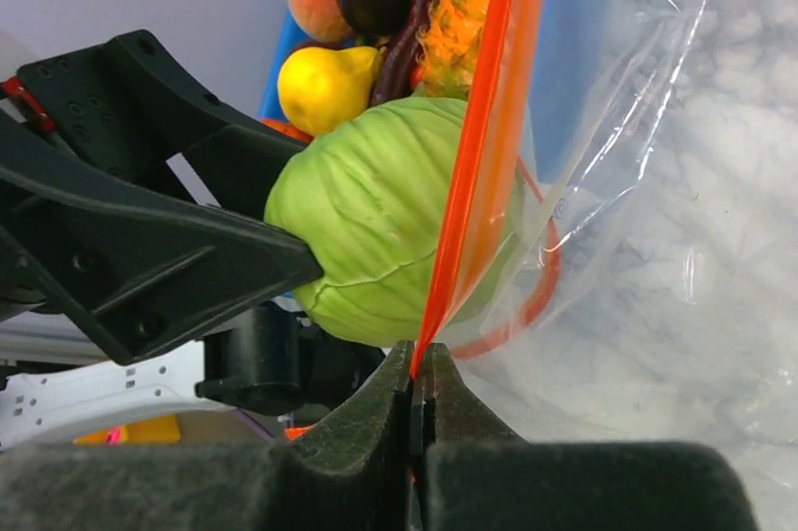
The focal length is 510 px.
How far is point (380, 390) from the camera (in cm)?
10.2
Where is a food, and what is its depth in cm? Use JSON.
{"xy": [452, 36], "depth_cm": 34.3}
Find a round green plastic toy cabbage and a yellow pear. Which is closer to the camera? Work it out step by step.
Round green plastic toy cabbage: at (358, 195), depth ≈ 15.8 cm
Yellow pear: at (327, 77), depth ≈ 38.4 cm
Comparison: 15.8 < 38.4
Closer to the camera: round green plastic toy cabbage
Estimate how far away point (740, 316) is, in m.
0.31
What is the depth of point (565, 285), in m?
0.39
